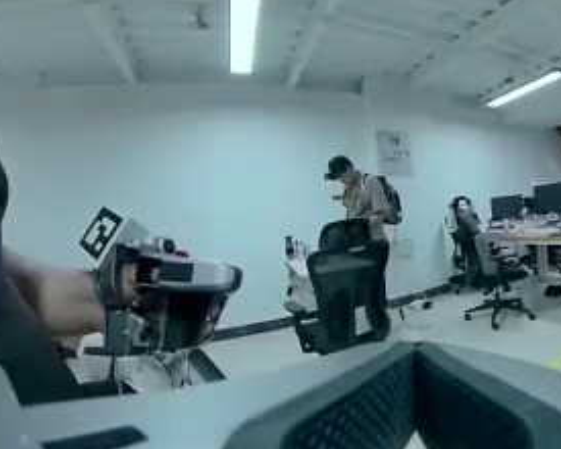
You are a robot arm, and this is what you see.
Query: Distance, point (219, 115) to point (351, 37) in centimeters? Just the number.
Result: 168
Query: Looking at this photo, what's the depth of point (219, 115) in centimeters? Just the number.
Result: 355
Query: how far between point (374, 41) and point (423, 286)
(Unit: centimeters) Just the number.
Result: 301
Query: How far into the scene is point (349, 337), counting from the camera in centimeters? Just the number.
Result: 173
Query: Depth reading at point (174, 19) in centimeters? Just the number.
Result: 259
Query: Could you figure out which of point (351, 37) and point (415, 3) is farther away?
Result: point (351, 37)
Query: Point (374, 41) vs point (423, 286): is the first one farther from the camera? Write 1 for yes and 0 for no.
Result: 0
Query: Compute the norm of the vector from point (349, 337) to point (415, 3). (Unit: centimeters) Just the number.
Result: 269
